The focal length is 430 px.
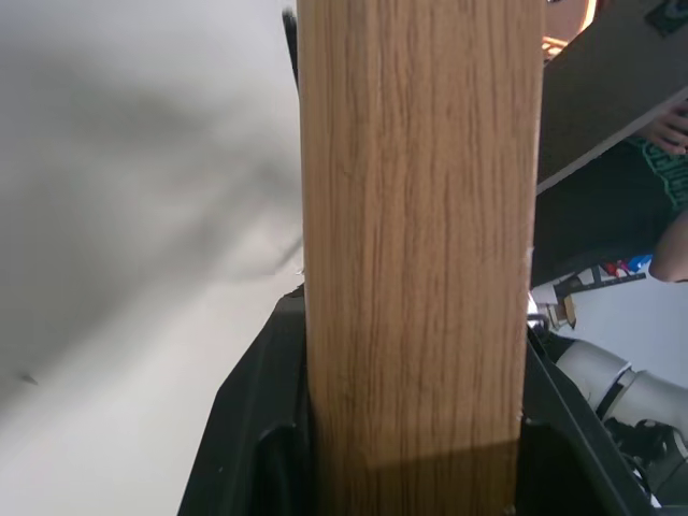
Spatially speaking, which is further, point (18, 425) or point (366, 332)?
point (18, 425)

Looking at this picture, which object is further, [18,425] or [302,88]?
[18,425]

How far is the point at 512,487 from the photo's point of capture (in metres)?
0.06

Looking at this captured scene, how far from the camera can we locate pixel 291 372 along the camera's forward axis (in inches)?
2.68

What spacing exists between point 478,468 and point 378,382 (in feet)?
0.07

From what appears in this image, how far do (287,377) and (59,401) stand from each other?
5.70 inches

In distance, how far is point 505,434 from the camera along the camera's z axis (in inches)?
2.39

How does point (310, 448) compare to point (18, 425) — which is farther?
point (18, 425)

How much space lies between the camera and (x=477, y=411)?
2.36 inches

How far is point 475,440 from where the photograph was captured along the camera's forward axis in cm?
6.1

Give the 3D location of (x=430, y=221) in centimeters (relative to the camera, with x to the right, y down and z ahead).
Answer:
(1.2, -0.5, 5.8)

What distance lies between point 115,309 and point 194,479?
15.1cm

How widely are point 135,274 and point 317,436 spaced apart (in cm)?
15.9

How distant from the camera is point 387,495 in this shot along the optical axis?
61 millimetres

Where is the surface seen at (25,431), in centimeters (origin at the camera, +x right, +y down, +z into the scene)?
(-11.4, 6.1, 15.2)

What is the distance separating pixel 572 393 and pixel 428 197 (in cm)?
3.9

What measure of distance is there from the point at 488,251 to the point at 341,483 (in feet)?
0.13

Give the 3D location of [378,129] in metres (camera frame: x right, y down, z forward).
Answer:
(0.005, -0.018, 0.057)

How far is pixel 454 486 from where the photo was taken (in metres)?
0.06

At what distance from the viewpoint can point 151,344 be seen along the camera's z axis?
200 mm

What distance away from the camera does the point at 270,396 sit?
2.51 inches
